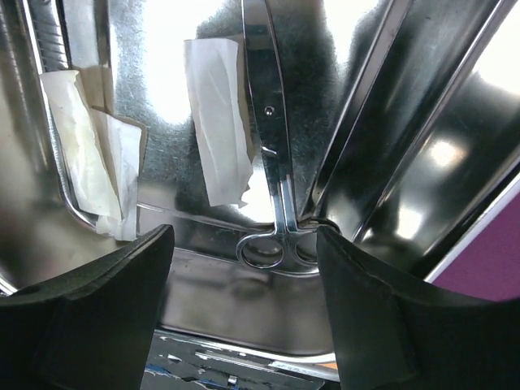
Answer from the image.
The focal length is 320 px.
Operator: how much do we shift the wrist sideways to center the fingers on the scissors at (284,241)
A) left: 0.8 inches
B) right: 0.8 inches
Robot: B
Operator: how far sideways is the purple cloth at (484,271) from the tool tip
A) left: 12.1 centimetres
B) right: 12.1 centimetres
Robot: B
